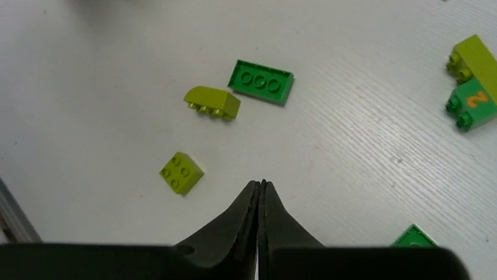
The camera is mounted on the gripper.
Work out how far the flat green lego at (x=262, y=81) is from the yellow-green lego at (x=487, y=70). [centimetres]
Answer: About 19.9 cm, straight-line.
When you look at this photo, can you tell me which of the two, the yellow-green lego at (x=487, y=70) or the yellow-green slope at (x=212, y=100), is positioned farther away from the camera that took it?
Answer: I think the yellow-green slope.
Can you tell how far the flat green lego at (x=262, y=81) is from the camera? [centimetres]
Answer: It's roughly 34.7 cm from the lens.
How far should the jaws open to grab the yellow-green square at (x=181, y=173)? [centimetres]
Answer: 3.6 cm, roughly.
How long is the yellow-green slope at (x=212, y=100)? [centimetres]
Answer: It measures roughly 5.5 cm.
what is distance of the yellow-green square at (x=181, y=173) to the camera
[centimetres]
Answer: Looks like 33.9 cm.
